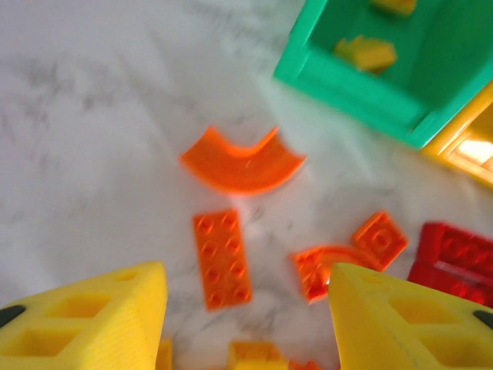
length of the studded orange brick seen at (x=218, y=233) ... 2.4 in.
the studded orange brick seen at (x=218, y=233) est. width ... 1.2 in.
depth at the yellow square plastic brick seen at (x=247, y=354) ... 7.2 in.
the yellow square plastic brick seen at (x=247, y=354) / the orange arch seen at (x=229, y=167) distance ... 4.7 in.
